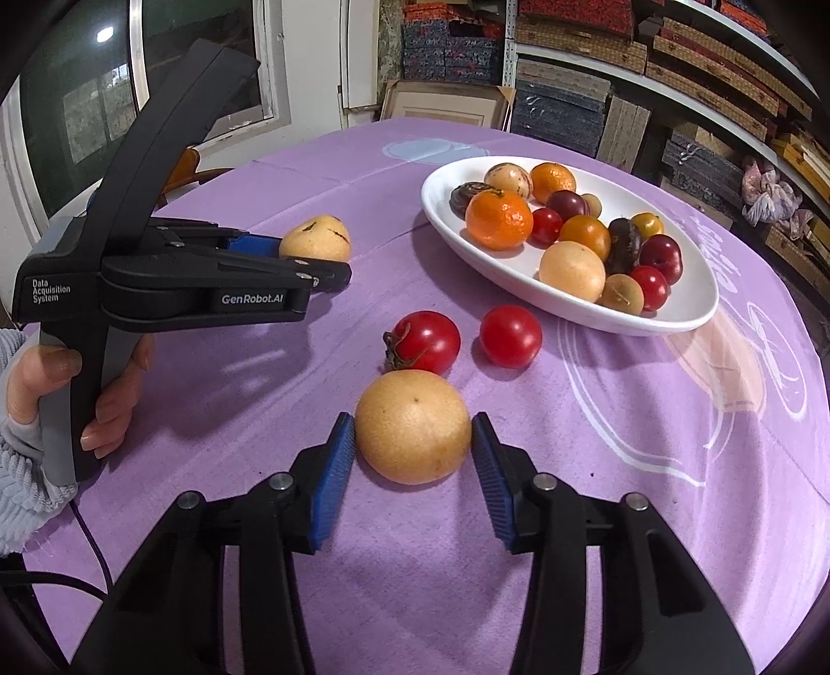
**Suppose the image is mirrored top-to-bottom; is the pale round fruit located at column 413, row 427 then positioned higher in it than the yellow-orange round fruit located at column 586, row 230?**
yes

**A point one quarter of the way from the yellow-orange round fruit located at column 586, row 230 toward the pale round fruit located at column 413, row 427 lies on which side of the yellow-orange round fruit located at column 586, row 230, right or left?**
left

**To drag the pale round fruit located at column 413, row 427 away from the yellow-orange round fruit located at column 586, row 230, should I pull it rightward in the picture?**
no

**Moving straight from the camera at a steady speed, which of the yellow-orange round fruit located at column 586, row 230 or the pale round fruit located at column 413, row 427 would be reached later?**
the yellow-orange round fruit

